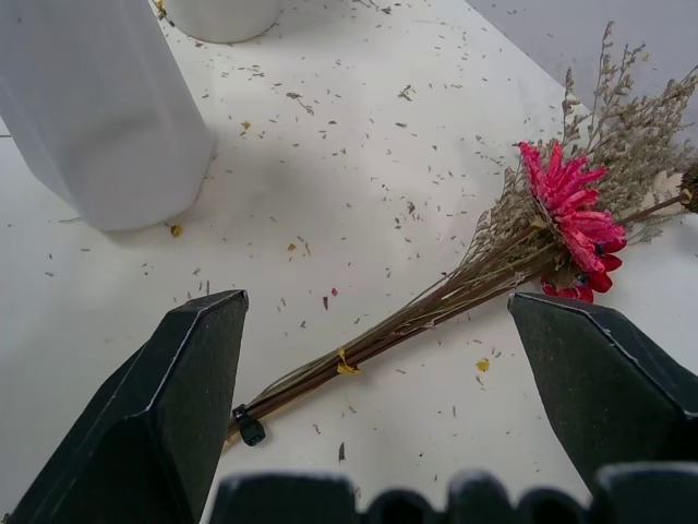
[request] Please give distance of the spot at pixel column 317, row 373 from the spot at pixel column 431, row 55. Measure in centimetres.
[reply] Best guess: 23.9cm.
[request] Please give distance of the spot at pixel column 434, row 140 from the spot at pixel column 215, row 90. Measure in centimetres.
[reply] Best guess: 13.7cm.
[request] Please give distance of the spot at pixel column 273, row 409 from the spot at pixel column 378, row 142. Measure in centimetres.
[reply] Best guess: 16.4cm.
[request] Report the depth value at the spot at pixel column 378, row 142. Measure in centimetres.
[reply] 26.0cm or so.
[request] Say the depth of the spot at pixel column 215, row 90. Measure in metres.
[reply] 0.260m.
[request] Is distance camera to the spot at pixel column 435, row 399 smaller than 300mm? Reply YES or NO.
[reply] YES
